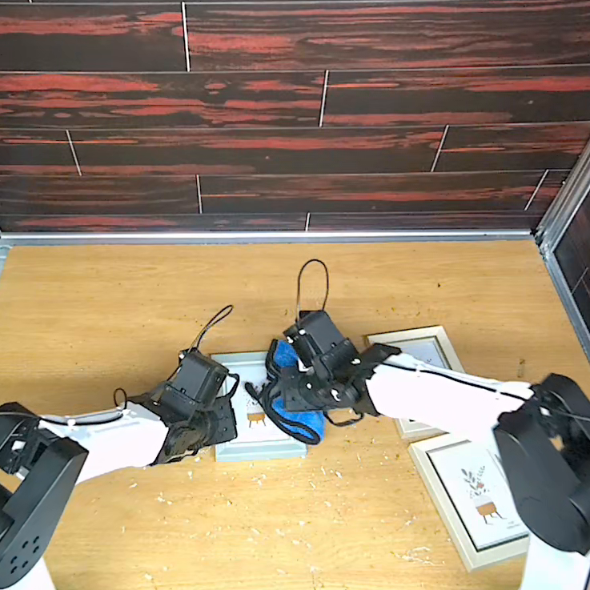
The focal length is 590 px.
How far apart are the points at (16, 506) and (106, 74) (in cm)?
72.7
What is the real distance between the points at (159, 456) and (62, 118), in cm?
63.9
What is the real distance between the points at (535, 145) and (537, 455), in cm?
78.5
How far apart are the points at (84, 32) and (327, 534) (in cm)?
84.2
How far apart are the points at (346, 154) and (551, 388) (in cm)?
66.9
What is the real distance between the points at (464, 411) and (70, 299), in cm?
80.1
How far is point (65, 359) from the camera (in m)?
1.047
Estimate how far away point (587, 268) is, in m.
1.139
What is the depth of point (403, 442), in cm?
93.6
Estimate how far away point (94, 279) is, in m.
1.178
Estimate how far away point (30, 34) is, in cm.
91.3
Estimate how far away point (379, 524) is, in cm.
86.5
